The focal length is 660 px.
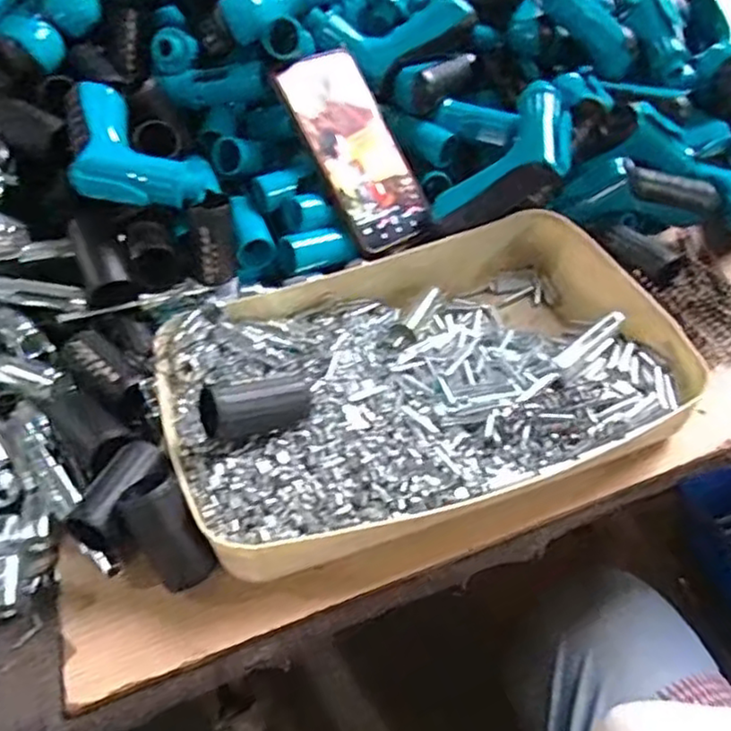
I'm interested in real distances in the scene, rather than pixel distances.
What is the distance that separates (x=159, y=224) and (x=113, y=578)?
267mm

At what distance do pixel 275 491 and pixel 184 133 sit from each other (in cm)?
32.3

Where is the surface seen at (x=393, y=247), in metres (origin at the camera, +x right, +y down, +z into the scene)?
(0.023, -0.094, 0.528)

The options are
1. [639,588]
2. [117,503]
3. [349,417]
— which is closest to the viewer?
[117,503]

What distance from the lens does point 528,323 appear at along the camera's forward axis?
0.516m

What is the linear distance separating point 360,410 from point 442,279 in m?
0.168

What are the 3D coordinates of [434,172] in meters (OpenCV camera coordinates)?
(0.059, -0.165, 0.566)

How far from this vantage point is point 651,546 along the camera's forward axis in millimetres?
737

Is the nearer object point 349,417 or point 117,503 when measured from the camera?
point 117,503

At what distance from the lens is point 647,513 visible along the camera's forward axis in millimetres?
741

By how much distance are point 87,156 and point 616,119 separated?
40.8 centimetres

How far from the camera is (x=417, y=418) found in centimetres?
41.8

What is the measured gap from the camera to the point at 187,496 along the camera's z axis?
1.226 ft

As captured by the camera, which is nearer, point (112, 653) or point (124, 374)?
point (112, 653)

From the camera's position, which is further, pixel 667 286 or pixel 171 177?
pixel 667 286

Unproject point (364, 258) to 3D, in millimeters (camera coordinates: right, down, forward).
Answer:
(-1, -85, 527)

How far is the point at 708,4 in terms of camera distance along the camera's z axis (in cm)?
67.4

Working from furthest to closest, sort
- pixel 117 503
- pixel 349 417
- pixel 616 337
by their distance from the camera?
1. pixel 616 337
2. pixel 349 417
3. pixel 117 503

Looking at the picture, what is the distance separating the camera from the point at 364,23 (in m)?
0.587

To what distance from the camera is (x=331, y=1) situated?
568mm

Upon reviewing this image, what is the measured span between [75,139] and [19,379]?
0.175 m

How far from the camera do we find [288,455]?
0.399 metres

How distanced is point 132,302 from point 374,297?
0.184m
